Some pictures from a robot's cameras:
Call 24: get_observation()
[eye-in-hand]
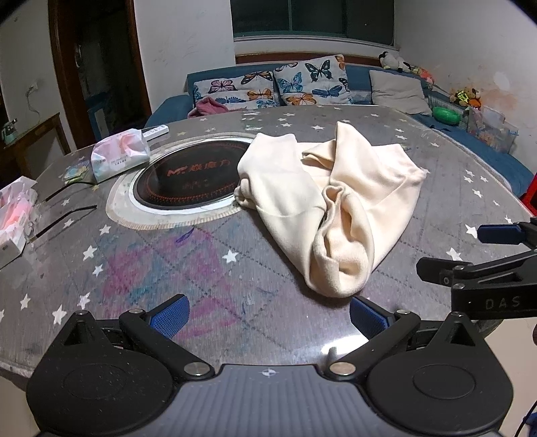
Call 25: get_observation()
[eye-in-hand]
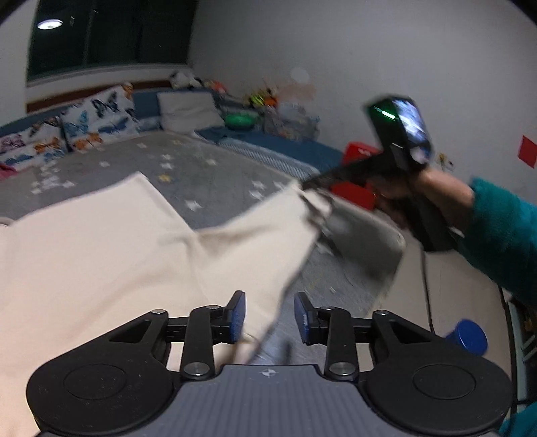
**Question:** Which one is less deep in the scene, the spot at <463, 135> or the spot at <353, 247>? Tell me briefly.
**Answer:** The closer one is the spot at <353, 247>.

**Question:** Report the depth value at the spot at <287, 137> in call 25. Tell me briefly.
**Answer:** Somewhere near 193.3 cm.

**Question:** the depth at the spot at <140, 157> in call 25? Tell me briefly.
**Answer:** It's 44.9 cm away.

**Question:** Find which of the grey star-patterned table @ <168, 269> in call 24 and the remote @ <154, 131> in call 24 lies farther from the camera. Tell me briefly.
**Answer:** The remote lies farther out.

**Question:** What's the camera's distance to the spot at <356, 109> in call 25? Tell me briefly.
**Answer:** Approximately 175.4 cm.

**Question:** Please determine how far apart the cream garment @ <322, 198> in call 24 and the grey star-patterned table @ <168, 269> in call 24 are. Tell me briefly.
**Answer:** Somewhere around 17.0 cm.

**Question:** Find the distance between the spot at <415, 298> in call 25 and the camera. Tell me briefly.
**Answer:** It's roughly 126.4 cm from the lens.

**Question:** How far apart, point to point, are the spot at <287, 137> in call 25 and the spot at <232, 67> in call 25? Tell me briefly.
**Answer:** They're about 116.8 cm apart.

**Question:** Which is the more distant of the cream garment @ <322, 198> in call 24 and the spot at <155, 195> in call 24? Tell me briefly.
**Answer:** the spot at <155, 195> in call 24

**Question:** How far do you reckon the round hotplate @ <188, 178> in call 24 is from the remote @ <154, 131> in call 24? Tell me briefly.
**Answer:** Around 28.5 cm.

